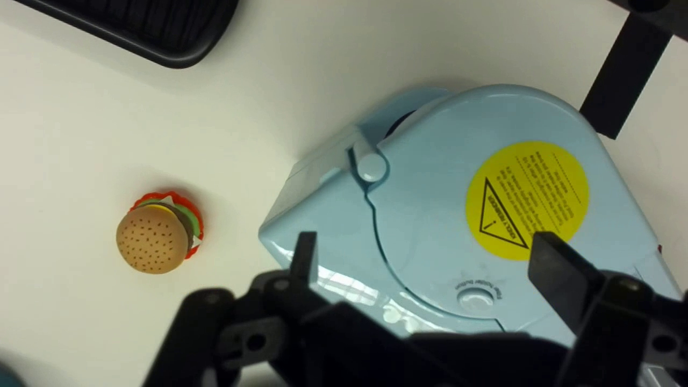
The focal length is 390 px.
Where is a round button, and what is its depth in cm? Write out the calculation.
Position in the image: (476, 300)
Opposite edges: (458, 299), (493, 299)
Apparent size = 493 − 458 = 35 px
Real size ≈ 2.0 cm
Depth = focal length × real size / apparent size = 390 × 2.0 / 35 = 22.3 cm
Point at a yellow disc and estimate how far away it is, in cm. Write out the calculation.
Position in the image: (527, 198)
Opposite edges: (469, 225), (583, 172)
Apparent size = √((583 − 469)² + (225 − 172)²) = 126 px
Real size ≈ 6.5 cm
Depth = focal length × real size / apparent size = 390 × 6.5 / 126 = 20.1 cm
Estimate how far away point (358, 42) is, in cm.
38.2
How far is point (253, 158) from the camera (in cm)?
41.1
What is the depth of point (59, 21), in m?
0.37
